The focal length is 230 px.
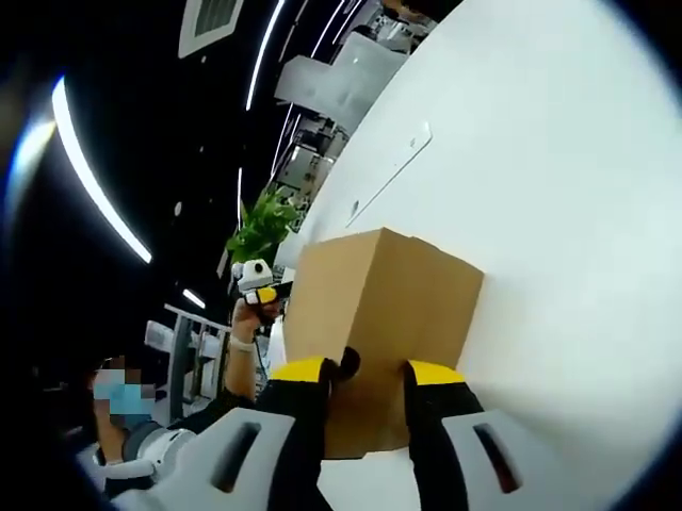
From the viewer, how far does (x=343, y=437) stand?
3.83 inches

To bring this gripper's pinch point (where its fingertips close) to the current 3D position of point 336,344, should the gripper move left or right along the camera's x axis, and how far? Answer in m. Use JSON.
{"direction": "left", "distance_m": 0.021}

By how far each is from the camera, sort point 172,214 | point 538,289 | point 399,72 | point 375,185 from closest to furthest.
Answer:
point 538,289 < point 375,185 < point 399,72 < point 172,214

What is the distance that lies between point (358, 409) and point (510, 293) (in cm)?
11.8

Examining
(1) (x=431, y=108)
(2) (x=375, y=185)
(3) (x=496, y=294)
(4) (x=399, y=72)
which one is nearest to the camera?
(3) (x=496, y=294)

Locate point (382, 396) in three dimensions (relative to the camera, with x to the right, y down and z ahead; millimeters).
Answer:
(14, 74, 105)

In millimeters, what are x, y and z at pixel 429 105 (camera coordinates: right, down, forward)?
(120, -252, 288)

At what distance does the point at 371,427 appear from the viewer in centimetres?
10.3

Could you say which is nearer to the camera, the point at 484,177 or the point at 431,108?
the point at 484,177

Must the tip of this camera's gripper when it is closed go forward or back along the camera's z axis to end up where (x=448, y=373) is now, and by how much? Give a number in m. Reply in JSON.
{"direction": "back", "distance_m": 0.037}

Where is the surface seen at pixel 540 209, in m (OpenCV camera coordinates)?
(0.124, -0.035, 0.110)

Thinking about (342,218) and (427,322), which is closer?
(427,322)

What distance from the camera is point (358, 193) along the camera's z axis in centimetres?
49.2

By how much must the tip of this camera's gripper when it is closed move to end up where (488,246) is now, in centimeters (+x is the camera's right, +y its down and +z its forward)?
(8.9, -6.6, 2.1)

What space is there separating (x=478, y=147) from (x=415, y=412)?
0.224m

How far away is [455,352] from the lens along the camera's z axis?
138mm

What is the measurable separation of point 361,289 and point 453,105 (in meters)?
0.285

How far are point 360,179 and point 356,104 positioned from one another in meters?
0.639

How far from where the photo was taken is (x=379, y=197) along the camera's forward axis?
37.2 centimetres

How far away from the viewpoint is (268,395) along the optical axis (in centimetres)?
7.4

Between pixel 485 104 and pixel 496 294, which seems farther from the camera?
pixel 485 104

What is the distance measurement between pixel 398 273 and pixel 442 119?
0.846 feet

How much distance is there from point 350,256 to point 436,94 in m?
0.335

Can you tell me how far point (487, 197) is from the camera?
0.523 ft

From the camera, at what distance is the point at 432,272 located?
121 mm

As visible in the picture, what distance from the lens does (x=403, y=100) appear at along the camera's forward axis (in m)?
0.408

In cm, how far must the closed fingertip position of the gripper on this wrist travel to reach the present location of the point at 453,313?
5.6
